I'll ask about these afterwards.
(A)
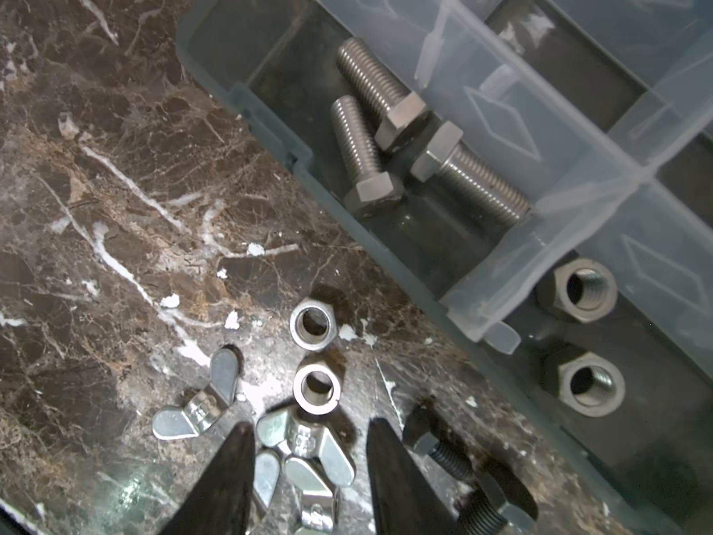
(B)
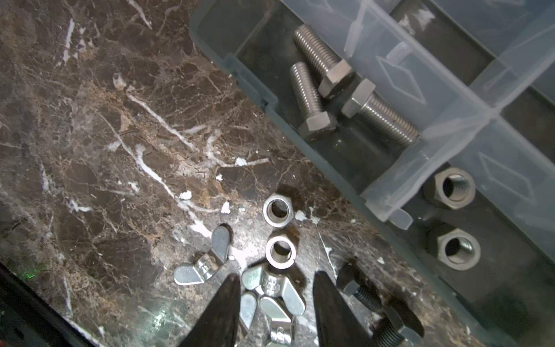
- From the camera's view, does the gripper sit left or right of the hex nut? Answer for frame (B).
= left
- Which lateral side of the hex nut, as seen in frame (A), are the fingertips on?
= left
